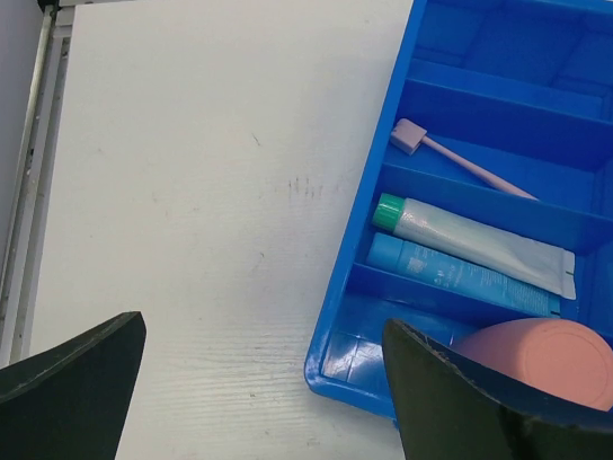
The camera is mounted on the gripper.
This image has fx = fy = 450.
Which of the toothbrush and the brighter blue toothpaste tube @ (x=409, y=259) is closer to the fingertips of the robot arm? The brighter blue toothpaste tube
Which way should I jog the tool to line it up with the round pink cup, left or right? Right
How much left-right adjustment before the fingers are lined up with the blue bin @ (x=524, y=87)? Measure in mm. 229 mm to the right
